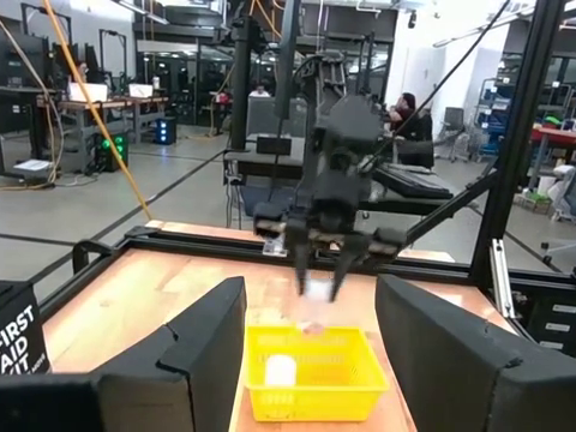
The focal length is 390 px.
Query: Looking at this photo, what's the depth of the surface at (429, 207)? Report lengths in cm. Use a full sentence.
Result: The surface at (429, 207) is at a depth of 117.3 cm.
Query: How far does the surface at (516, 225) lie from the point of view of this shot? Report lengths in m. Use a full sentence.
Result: Along the camera's viewing axis, the surface at (516, 225) is 3.901 m out.
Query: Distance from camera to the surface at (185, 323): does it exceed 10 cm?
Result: No
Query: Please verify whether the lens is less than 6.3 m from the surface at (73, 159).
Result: Yes
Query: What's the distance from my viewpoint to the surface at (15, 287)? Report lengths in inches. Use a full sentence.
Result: The surface at (15, 287) lies at roughly 14.8 in from the camera.
